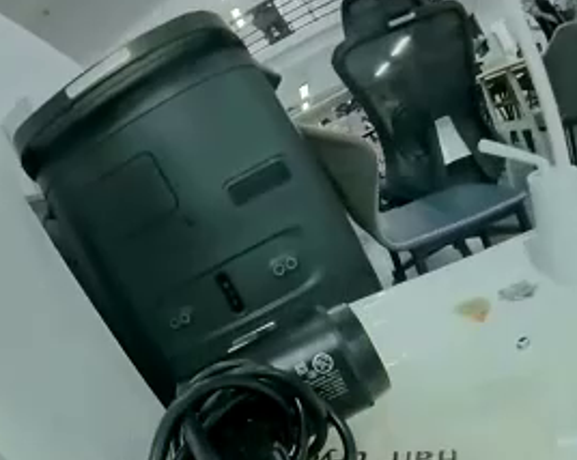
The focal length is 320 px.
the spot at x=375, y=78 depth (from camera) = 44.0 inches
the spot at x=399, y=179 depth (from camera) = 49.6 inches
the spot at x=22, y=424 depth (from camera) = 11.9 inches
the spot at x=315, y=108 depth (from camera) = 213.3 inches
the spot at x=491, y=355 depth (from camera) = 11.9 inches
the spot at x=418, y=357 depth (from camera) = 13.1 inches
